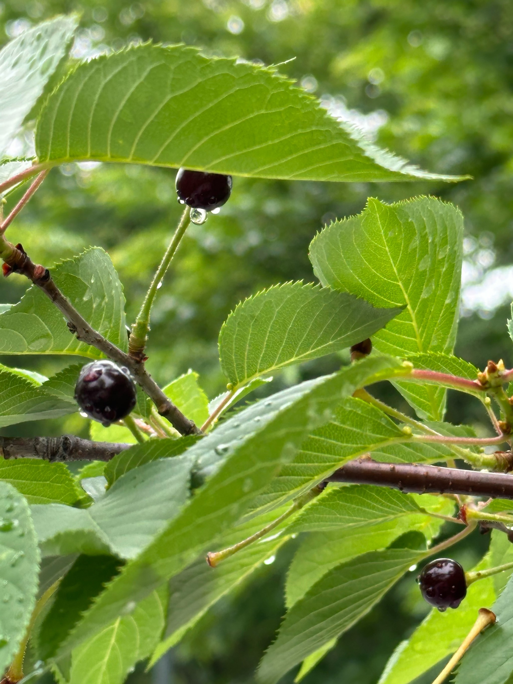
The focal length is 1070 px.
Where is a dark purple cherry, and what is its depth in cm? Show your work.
Pixel: (105, 391)
Edges: (85, 364), (124, 417)
Apparent span = √((124 − 85)² + (417 − 364)²) = 66 px
Real span ≈ 1.4 cm
Depth = focal length × real span ÷ apparent span = 1070 × 1.4 ÷ 66 = 22.7 cm
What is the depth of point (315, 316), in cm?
24.8
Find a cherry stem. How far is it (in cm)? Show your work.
Pixel: (152, 291)
Edges: (131, 355), (187, 206)
Apparent span = √((187 − 131)² + (355 − 206)²) = 159 px
Real span ≈ 3.5 cm
Depth = focal length × real span ÷ apparent span = 1070 × 3.5 ÷ 159 = 23.6 cm
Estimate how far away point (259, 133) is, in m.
0.207
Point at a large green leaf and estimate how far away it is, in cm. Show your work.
Pixel: (204, 120)
Edges: (50, 99), (453, 178)
Apparent span = √((453 − 50)² + (178 − 99)²) = 411 px
Real span ≈ 7.8 cm
Depth = focal length × real span ÷ apparent span = 1070 × 7.8 ÷ 411 = 20.3 cm
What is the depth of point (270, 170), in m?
0.215
